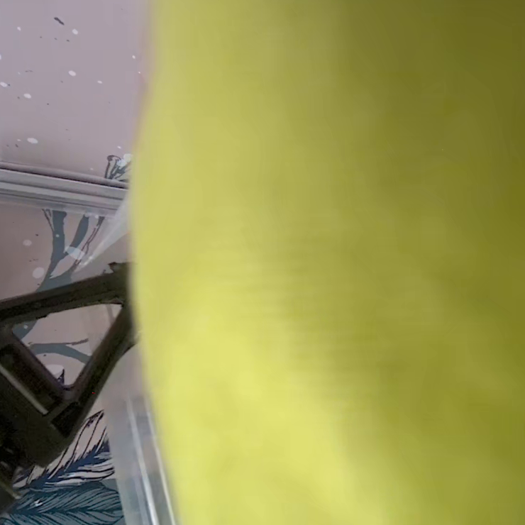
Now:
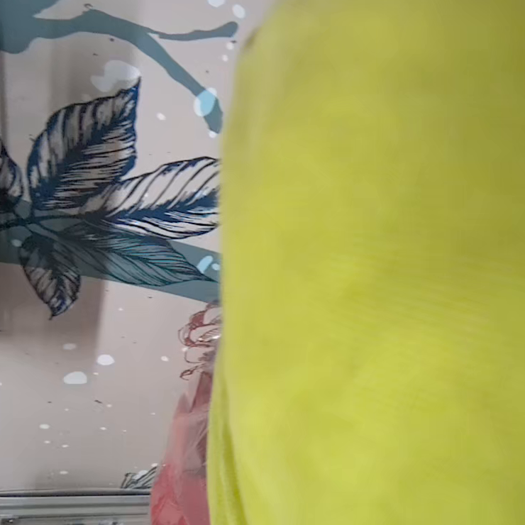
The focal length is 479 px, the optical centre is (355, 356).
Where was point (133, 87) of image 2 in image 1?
out of view
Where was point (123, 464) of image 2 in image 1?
[104, 141]
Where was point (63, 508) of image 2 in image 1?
[39, 188]
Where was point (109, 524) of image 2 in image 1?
[95, 217]
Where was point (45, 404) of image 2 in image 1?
out of view
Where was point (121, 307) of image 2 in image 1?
out of view
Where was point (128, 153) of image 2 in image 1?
out of view
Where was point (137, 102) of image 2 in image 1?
out of view
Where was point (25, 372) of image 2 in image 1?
out of view
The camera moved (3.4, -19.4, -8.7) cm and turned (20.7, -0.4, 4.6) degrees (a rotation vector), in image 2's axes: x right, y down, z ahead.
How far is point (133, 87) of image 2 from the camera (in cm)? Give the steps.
In image 1: out of view, so can't triangulate
Depth by eye ≈ 46.1 cm
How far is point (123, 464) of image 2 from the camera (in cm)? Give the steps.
In image 1: (104, 141)
Lens distortion: small, but non-square pixels can throw off triangulation
Depth by eye ≈ 92.4 cm
